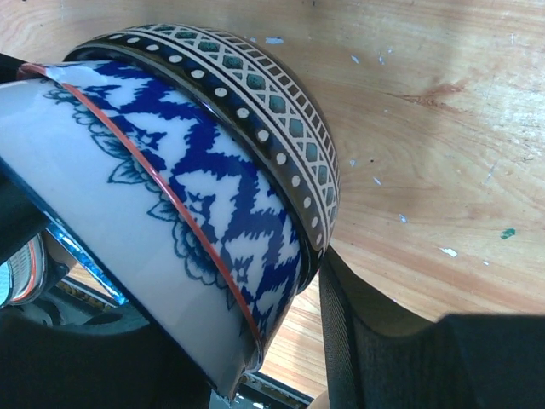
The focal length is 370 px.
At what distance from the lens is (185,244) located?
0.248 ft

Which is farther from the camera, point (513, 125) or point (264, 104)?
point (513, 125)

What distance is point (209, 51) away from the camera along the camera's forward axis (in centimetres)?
9.7

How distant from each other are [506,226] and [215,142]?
132 mm

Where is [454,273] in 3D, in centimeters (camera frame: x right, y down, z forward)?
(8.6, 3.3, 16.9)

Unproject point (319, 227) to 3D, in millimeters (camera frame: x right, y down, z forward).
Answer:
(14, 7, 106)

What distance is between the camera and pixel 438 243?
0.167 meters

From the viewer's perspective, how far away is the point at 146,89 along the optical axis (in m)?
0.086

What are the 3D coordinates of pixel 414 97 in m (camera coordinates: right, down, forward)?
(0.058, -0.044, 0.148)

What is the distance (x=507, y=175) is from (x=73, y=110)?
15.2cm

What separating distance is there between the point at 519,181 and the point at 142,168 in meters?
0.142

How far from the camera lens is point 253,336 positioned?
0.088 m

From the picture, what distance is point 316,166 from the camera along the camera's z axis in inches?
4.06

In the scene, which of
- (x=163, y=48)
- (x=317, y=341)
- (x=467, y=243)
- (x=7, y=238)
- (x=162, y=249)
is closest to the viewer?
(x=162, y=249)

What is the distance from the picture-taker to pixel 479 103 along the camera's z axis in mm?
138

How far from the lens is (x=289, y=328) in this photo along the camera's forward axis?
9.00 inches

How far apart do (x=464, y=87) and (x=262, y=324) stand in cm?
11.8

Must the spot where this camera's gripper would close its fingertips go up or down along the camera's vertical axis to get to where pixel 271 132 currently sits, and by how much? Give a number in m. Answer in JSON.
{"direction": "up", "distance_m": 0.037}

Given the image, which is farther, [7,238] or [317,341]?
[317,341]

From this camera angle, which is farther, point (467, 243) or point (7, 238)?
point (467, 243)

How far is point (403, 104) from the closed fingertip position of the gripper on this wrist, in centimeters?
8.1

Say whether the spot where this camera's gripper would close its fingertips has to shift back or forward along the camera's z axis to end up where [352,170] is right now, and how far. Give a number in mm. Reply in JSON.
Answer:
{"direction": "forward", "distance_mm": 22}

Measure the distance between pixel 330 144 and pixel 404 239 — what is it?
0.080 m

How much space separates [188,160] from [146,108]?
0.015 m

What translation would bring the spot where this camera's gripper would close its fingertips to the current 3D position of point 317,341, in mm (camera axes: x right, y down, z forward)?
(27, 65, 73)

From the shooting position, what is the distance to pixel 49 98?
0.259 ft

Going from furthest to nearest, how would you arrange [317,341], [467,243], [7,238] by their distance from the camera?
1. [317,341]
2. [467,243]
3. [7,238]
